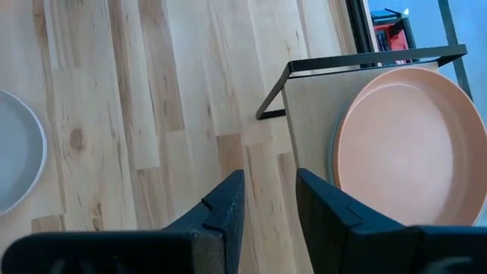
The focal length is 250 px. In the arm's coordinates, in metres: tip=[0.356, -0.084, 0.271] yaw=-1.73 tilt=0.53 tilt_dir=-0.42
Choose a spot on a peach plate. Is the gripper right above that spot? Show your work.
Peach plate: at (412, 144)
Where the gripper would land: (228, 177)
Gap right in the picture ≈ 0.187 m
Gap up in the picture ≈ 0.034 m
Picture right, in the arm's axes = (cos(yaw), sin(yaw)) = (cos(-1.73), sin(-1.73)) = (-0.159, -0.987)
Picture up, in the arm's axes = (-sin(yaw), cos(yaw)) = (0.987, -0.159)
Move = gap right · picture right + gap up · picture up = 0.187 · (-0.159, -0.987) + 0.034 · (0.987, -0.159) = (0.004, -0.190) m
New position = tip + move = (0.356, -0.084) + (0.004, -0.190) = (0.360, -0.274) m
Length of the move = √(0.004² + (-0.190)²) = 0.190 m
Lined up (within 0.02 m)? 0.190 ≥ 0.02, so no
